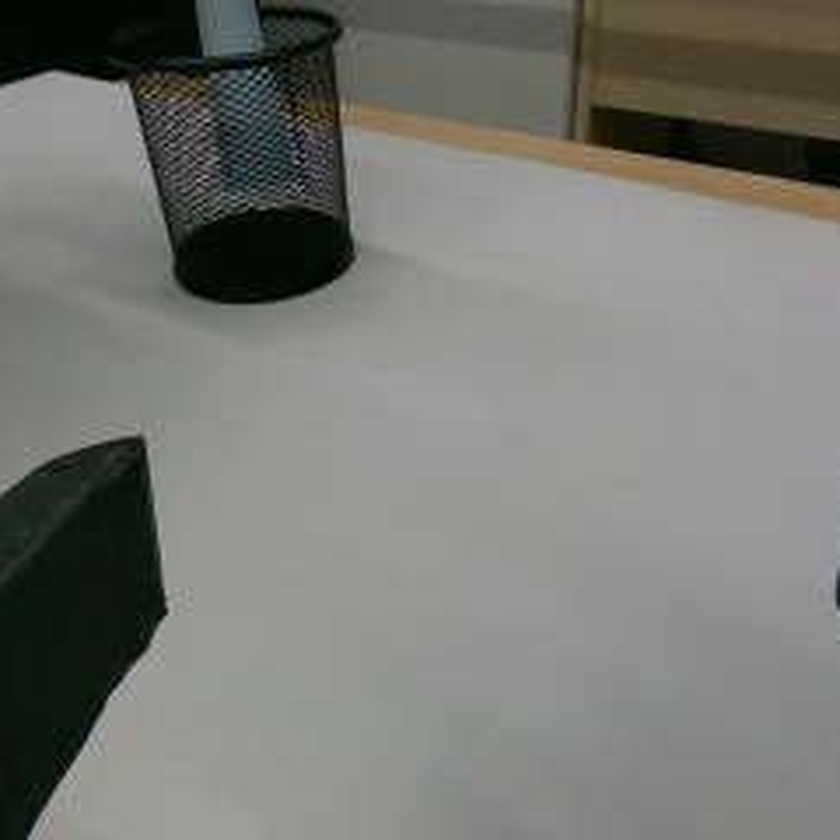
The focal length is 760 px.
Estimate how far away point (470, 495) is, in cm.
23.1
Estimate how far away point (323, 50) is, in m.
0.288
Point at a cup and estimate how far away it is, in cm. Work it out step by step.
Pixel: (243, 148)
Opposite edges: (150, 156), (342, 146)
Size in pixels = sqrt((342 - 150)**2 + (156 - 146)**2) = 192 px
Actual size ~ 7.6 cm
Depth = focal length * actual size / size in pixels = 760 * 7.6 / 192 = 30.1 cm
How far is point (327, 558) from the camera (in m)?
0.213
